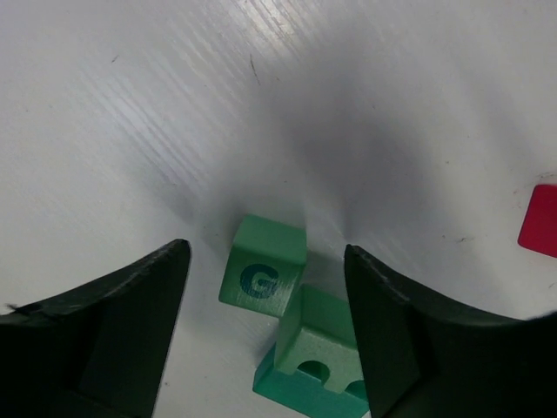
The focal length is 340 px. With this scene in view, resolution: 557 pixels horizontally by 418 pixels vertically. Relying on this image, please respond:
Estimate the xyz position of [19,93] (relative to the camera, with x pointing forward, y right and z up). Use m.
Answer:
(0.144, -0.111, 0.051)

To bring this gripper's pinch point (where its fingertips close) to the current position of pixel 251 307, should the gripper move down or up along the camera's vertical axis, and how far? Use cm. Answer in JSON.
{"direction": "down", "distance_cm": 2.3}

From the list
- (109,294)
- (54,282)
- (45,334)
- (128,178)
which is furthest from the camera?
(54,282)

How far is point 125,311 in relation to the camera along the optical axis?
92 mm

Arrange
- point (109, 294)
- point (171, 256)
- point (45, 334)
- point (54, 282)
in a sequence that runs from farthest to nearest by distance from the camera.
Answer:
1. point (54, 282)
2. point (171, 256)
3. point (109, 294)
4. point (45, 334)

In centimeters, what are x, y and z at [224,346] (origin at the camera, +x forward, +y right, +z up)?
(18.9, -3.0, -7.4)

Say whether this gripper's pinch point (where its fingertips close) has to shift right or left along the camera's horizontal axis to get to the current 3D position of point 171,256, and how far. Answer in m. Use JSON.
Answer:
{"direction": "left", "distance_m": 0.034}

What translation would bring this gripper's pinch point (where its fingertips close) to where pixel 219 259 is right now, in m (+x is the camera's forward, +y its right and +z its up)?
(0.019, -0.023, -0.006)

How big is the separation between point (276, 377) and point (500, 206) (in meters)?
0.14

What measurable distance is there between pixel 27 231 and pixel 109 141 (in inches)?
2.71

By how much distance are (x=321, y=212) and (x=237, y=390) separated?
12.4 centimetres

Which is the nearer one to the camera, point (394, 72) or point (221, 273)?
point (394, 72)

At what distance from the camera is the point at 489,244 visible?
0.511ft

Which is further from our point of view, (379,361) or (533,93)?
(533,93)

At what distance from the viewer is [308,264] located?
166 millimetres

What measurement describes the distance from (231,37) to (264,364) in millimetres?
160

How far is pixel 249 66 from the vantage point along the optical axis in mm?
134

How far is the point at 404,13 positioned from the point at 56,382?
0.492 feet

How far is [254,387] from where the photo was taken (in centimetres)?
18.1

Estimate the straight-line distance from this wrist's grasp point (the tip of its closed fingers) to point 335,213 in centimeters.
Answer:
3.6

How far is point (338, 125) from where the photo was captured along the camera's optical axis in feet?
0.46

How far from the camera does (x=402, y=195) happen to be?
0.15 meters

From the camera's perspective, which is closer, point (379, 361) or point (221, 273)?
point (379, 361)

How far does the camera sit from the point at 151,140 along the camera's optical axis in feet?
0.49

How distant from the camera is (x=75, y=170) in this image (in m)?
0.16

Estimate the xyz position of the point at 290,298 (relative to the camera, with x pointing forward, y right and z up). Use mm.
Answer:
(139, 5, -35)

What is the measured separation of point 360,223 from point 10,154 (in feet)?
0.54
